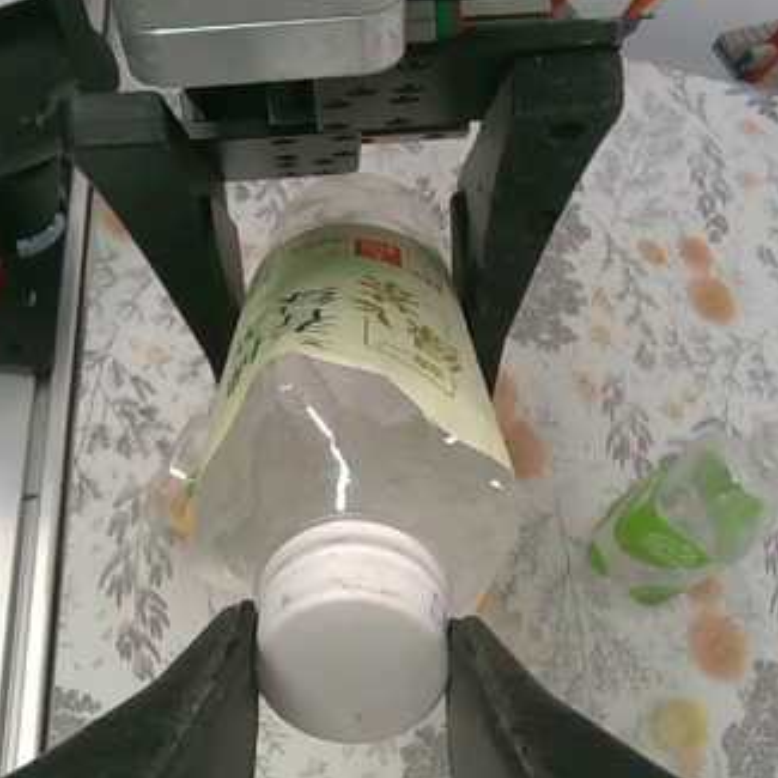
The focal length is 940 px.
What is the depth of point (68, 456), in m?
0.50
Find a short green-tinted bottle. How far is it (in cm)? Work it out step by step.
Location: (685, 520)
Edge pixels: (664, 458), (737, 562)
Apparent span = √((737 - 664)² + (562 - 458)²) = 127 px
Physical span ≈ 6.3 cm
Distance = focal length · physical span / apparent span = 940 · 6.3 / 127 = 46.6 cm
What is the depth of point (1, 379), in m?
0.50
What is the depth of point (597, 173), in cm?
69.4
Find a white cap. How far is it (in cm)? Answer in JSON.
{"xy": [355, 637], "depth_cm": 13.9}
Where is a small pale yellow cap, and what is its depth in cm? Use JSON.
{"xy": [678, 719], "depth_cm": 54.0}
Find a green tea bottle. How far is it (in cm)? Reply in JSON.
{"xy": [350, 384], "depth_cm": 16.6}
